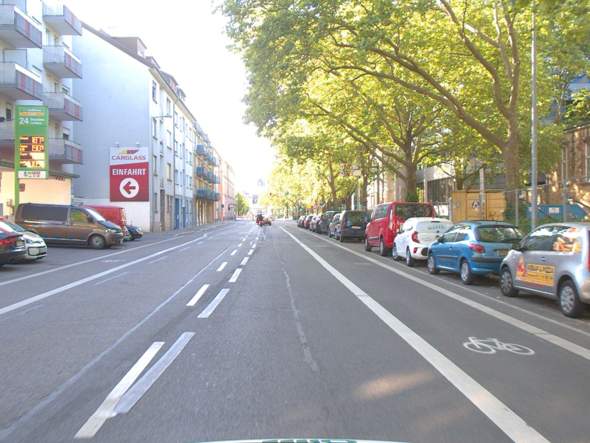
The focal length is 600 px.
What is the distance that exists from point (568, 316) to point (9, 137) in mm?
28457

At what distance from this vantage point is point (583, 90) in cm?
5315

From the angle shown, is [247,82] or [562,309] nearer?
[562,309]

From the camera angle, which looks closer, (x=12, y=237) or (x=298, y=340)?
(x=298, y=340)

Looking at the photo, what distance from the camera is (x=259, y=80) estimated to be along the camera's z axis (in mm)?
26550

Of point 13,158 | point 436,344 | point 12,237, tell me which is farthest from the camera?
point 13,158

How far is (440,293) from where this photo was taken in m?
11.5

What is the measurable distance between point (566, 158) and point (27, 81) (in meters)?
40.0

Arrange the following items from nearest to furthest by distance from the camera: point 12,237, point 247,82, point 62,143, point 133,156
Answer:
point 12,237
point 247,82
point 62,143
point 133,156

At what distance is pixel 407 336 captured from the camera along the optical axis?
7440 millimetres

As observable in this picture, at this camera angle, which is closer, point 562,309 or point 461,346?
point 461,346

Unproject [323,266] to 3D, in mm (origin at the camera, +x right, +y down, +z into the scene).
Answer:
(779, 1176, 16287)

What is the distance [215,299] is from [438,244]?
7782 millimetres

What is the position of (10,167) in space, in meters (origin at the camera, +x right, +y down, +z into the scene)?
(-16.63, -3.01, 34.28)

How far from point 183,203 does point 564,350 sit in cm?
6178

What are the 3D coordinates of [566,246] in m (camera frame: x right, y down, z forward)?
(4.51, 0.39, 10.04)

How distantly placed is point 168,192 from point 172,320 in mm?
48182

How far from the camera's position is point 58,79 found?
40.2 metres

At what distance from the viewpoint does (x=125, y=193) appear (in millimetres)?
45807

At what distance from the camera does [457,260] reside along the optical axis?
48.5 ft

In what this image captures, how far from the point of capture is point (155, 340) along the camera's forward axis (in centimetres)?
705

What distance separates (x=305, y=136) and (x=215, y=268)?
37.1 meters

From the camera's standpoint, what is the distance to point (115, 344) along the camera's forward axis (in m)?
6.84
